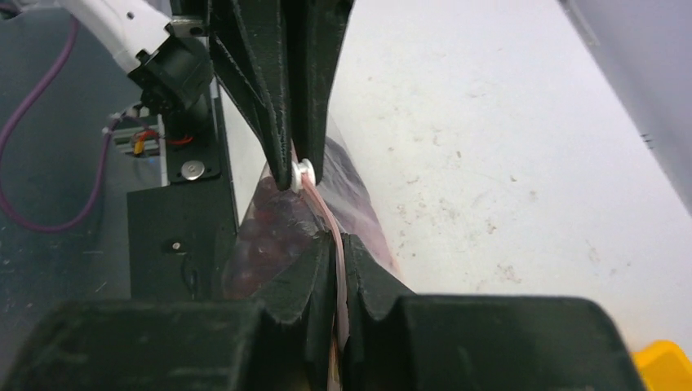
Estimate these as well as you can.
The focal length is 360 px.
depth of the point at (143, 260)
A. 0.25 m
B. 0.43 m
B
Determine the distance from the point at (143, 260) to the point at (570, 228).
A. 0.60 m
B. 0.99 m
A
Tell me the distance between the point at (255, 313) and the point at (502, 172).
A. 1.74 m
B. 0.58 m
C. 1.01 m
B
